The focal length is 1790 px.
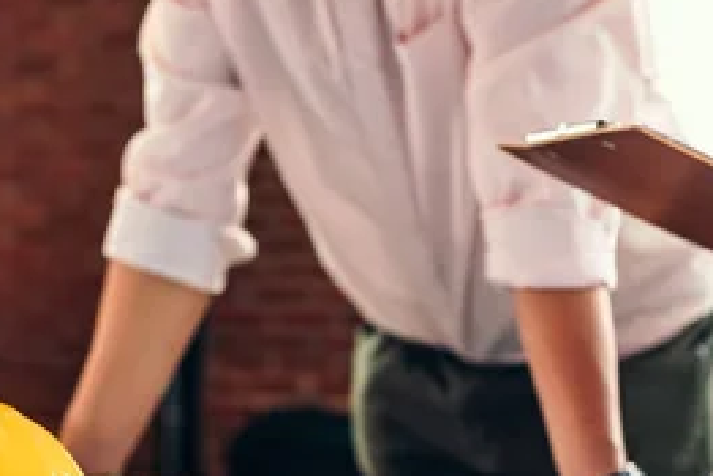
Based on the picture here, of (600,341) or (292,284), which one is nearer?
(600,341)

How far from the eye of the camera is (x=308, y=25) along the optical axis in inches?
72.9

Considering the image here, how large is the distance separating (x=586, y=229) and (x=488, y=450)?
1.58 feet

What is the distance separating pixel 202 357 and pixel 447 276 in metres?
3.09

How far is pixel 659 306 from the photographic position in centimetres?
199

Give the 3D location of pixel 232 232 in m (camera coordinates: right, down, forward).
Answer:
(-0.13, -0.01, 1.91)

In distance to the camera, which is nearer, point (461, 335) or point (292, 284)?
point (461, 335)

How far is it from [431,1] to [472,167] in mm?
172

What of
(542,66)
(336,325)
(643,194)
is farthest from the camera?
(336,325)

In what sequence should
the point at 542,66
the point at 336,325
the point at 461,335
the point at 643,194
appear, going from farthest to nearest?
1. the point at 336,325
2. the point at 461,335
3. the point at 542,66
4. the point at 643,194

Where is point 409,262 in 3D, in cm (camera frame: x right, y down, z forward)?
(6, 3, 197)

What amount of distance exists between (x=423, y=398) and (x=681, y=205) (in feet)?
2.69

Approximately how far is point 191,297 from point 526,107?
458mm

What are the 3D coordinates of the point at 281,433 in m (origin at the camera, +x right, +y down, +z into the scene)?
(-0.18, 0.48, 4.40)

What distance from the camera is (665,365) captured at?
6.55 ft

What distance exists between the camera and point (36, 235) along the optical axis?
5321mm

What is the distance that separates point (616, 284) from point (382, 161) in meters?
0.29

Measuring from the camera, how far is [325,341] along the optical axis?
15.7 feet

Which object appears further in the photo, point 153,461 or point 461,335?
point 153,461

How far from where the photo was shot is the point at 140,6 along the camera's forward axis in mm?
5153

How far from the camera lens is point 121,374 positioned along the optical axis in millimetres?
1870

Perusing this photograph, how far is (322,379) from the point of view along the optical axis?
4.80 meters

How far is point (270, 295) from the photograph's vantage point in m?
4.87
